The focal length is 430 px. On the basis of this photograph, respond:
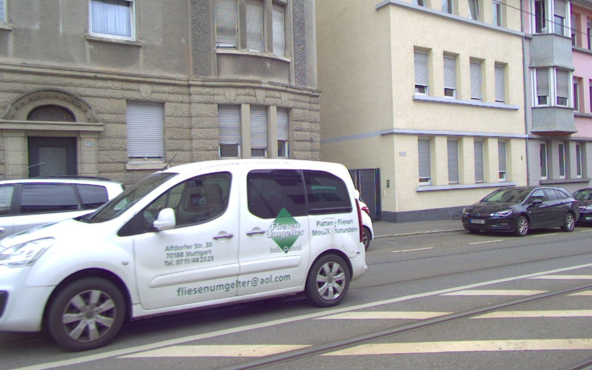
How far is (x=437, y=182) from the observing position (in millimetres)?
17302

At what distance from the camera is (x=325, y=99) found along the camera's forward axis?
19.1 metres

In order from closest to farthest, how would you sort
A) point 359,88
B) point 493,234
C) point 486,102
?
point 493,234 → point 359,88 → point 486,102

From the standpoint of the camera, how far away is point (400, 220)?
16.0 m

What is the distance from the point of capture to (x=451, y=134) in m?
17.9

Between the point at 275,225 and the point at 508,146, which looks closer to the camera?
the point at 275,225

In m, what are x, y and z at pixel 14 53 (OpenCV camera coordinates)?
(-6.65, -2.99, 9.88)

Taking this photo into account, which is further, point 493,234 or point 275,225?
point 493,234

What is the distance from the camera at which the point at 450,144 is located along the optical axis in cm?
1825

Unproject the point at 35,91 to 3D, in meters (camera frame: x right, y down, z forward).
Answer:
(-6.22, -2.15, 10.03)

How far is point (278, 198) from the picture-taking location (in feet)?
16.3

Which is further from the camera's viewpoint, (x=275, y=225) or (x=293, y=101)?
(x=293, y=101)

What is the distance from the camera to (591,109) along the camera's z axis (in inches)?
981

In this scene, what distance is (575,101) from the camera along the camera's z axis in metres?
24.0

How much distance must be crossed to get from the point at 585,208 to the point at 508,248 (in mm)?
8702

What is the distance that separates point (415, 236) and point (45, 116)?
1013 cm

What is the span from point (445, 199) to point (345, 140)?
15.0 ft

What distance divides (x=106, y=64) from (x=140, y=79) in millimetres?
909

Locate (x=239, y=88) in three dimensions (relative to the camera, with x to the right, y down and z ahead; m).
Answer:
(-1.67, -2.72, 12.55)

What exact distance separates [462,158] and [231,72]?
10632 mm

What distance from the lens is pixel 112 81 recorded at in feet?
36.2

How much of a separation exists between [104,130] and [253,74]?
4.54 m

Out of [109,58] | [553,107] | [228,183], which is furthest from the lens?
[553,107]
